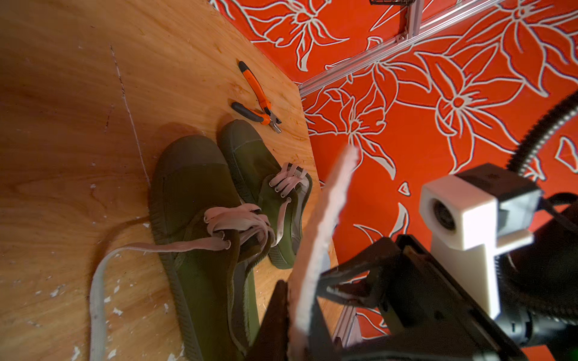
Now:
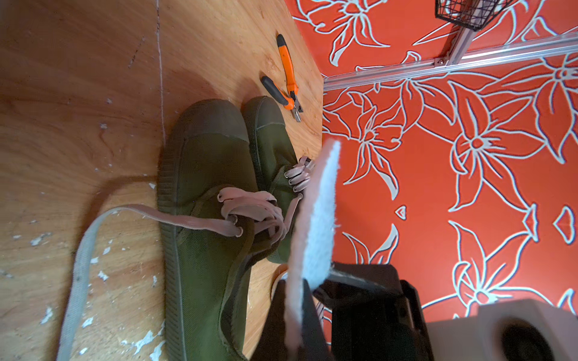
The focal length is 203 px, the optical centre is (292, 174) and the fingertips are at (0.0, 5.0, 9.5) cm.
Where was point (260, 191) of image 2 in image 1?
[243, 205]
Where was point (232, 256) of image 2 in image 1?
[226, 267]
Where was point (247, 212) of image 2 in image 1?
[230, 225]
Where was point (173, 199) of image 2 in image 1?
[164, 231]
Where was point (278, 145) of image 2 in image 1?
[257, 159]
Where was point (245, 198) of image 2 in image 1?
[225, 213]
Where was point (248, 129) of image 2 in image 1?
[224, 153]
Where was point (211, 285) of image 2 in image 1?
[214, 298]
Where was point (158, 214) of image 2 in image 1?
[152, 247]
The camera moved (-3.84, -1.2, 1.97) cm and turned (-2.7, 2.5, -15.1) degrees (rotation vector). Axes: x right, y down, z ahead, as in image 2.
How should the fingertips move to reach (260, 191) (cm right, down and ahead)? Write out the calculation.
Match in image 1: (243, 205)
Lens distortion: small
With the camera's turn undone = (243, 205) rotated by (2.7, -2.5, 15.1) degrees = (229, 181)
Parallax in x = 229 - 260 = -31 px
Pixels from centre = 229 - 292 = -63 px
Depth = (focal length * move right - pixels from centre * move ahead) / parallax = (203 * (-3.84) - (-63) * 1.97) / (-31) = (-779.52 - (-124.11)) / (-31) = -655.41 / (-31) = 21.1 cm
Right of the camera = (x - centre x) * depth / focal length = (260 - 292) * 21.1 / 203 = -3.3 cm
Down from the camera = (y - centre y) * depth / focal length = (191 - 174) * 21.1 / 203 = 1.8 cm
Offset = (right, down, depth) - fingertips = (-3.3, 1.8, 21.1) - (0.0, 5.0, 9.5) = (-3.3, -3.2, 11.6) cm
Between the fingers? no
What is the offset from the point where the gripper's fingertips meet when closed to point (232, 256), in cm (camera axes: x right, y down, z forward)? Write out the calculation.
Match in image 1: (226, 267)
Lens distortion: small
With the camera's turn undone = (226, 267) rotated by (2.7, -2.5, 15.1) degrees = (197, 236)
Parallax in x = 197 - 232 = -35 px
Pixels from centre = 197 - 292 = -95 px
Depth = (focal length * move right - pixels from centre * move ahead) / parallax = (203 * (-3.84) - (-95) * 1.97) / (-35) = (-779.52 - (-187.15)) / (-35) = -592.37 / (-35) = 16.9 cm
Right of the camera ≈ -5.0 cm
Down from the camera ≈ 6.4 cm
Offset = (right, down, depth) - fingertips = (-5.0, 6.4, 16.9) - (0.0, 5.0, 9.5) = (-5.0, 1.4, 7.4) cm
Between the fingers? no
